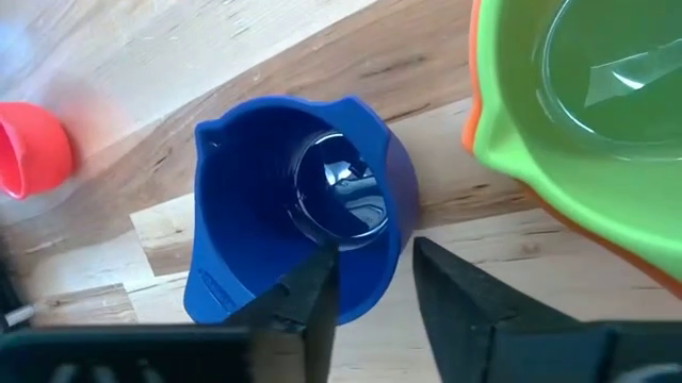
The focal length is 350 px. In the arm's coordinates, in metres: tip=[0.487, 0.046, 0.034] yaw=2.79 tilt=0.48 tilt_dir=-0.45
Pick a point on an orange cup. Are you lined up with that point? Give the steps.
Orange cup: at (36, 157)
Spot straight below the gripper: (417, 214)
Error right in the picture ~ -0.224 m
Error up in the picture ~ 0.009 m
Picture right, in the arm's axes = (cos(yaw), sin(yaw)) = (cos(2.79), sin(2.79)) = (-0.939, 0.344)
Picture up, in the arm's axes = (-sin(yaw), cos(yaw)) = (-0.344, -0.939)
Move = error right * picture right + error up * picture up = -0.224 * (-0.939, 0.344) + 0.009 * (-0.344, -0.939) = (0.207, -0.086) m
New position = tip + move = (0.487, 0.046) + (0.207, -0.086) = (0.694, -0.040) m
Distance to move = sqrt(0.207**2 + (-0.086)**2) = 0.224 m
Lined up (within 0.02 m)? 0.224 >= 0.02, so no
